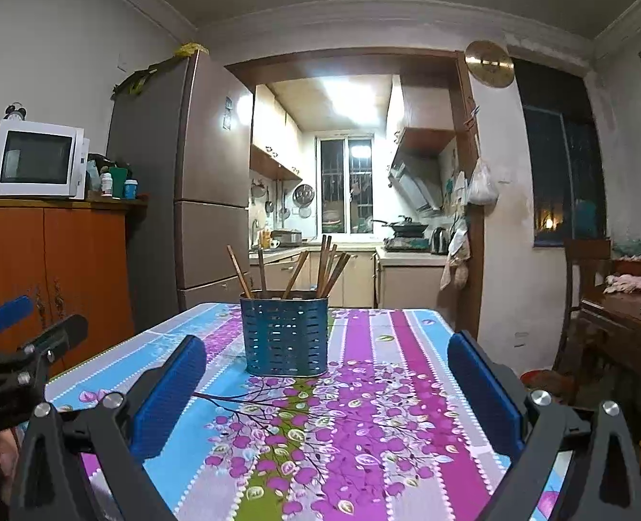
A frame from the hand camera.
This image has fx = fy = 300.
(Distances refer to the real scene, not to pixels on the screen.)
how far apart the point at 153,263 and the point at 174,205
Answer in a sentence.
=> That's roughly 269 mm.
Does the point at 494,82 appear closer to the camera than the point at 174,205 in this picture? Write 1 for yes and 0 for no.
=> 0
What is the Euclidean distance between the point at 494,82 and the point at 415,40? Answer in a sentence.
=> The distance is about 564 mm.
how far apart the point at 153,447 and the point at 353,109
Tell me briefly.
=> Approximately 3429 mm.
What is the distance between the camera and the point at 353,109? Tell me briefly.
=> About 2983 mm.
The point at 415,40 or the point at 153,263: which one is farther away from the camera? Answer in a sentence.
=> It would be the point at 415,40.
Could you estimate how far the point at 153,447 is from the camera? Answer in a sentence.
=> Its depth is about 64 mm.
